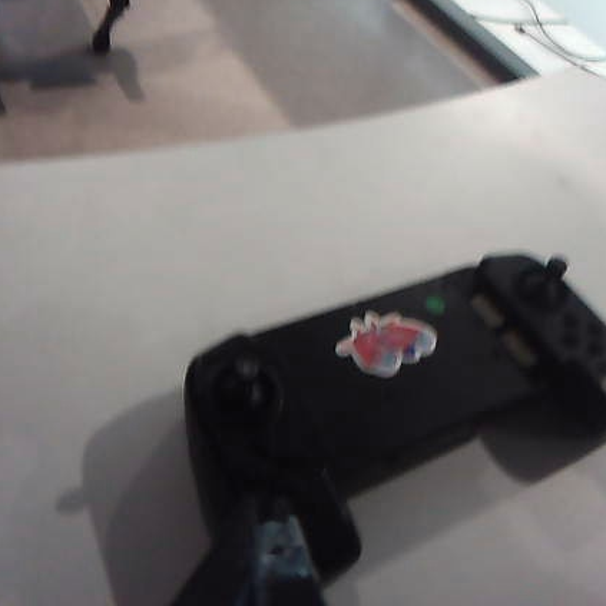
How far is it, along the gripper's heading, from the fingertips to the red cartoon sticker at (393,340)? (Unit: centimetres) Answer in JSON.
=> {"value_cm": 20.2}
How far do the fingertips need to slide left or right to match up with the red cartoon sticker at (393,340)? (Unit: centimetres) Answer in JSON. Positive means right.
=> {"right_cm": 4.2}
